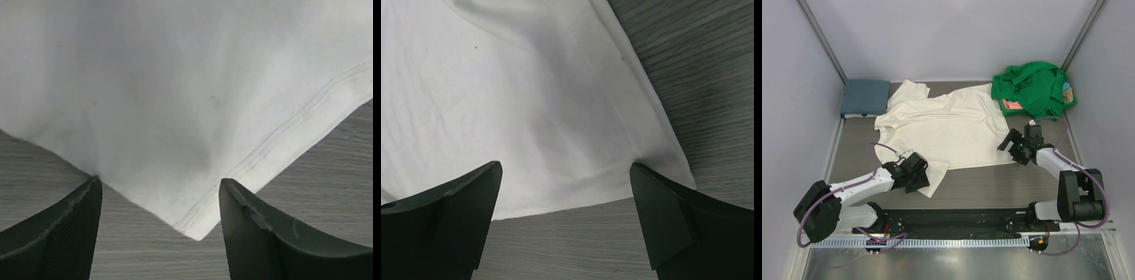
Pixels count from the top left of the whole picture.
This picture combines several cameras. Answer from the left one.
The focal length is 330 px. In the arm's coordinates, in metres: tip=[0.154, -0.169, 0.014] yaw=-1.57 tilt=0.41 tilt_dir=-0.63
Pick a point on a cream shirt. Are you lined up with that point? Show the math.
Cream shirt: pixel (169, 67)
Going straight down, the gripper lands at: (158, 175)
Error right in the picture ≈ 0.004 m
Error up in the picture ≈ 0.052 m
Picture right, in the arm's axes = (cos(yaw), sin(yaw)) = (cos(-1.57), sin(-1.57)) = (0.001, -1.000)
Picture up, in the arm's axes = (-sin(yaw), cos(yaw)) = (1.000, 0.001)
Move = error right × picture right + error up × picture up = 0.004 × (0.001, -1.000) + 0.052 × (1.000, 0.001) = (0.052, -0.004) m
Goal = tip + move = (0.154, -0.169) + (0.052, -0.004) = (0.206, -0.173) m
Distance to move = √(0.052² + (-0.004)²) = 0.052 m
Lined up (within 0.02 m)? 0.052 ≥ 0.02, so no
